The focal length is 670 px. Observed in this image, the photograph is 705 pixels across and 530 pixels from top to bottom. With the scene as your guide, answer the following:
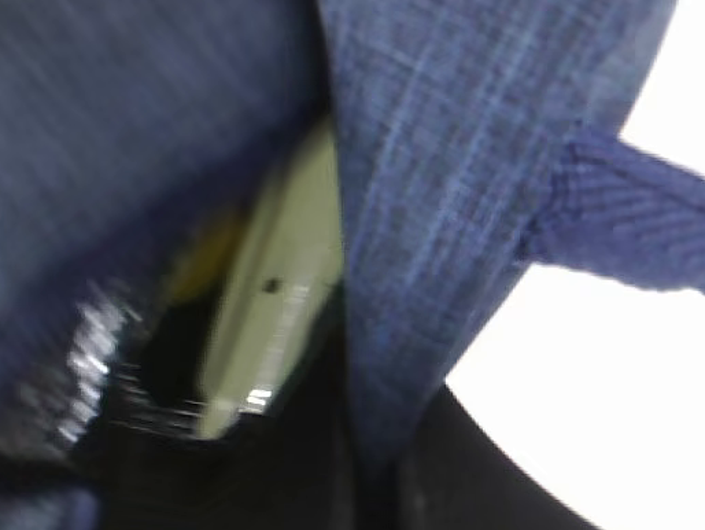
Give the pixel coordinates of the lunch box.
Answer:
(277, 295)

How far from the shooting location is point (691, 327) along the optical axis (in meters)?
0.271

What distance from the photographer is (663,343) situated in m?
0.275

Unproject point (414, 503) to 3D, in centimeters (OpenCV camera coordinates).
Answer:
(0.6, 2.4, 6.9)

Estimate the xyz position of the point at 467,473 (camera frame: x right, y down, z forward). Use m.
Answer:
(0.013, 0.023, 0.075)

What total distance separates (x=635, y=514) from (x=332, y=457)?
0.848 feet

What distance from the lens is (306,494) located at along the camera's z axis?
71 millimetres

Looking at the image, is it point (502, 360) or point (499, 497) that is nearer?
point (499, 497)

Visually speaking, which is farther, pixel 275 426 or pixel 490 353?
pixel 490 353

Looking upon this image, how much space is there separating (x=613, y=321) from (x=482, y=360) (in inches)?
2.27

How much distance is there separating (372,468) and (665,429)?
0.236 metres

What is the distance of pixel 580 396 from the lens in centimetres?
28.8

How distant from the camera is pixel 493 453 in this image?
79mm

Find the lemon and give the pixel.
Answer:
[209, 254]

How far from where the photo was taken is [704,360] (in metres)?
0.272

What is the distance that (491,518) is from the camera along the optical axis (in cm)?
6.6

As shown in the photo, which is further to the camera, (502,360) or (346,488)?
(502,360)

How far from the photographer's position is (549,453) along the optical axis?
0.972 feet
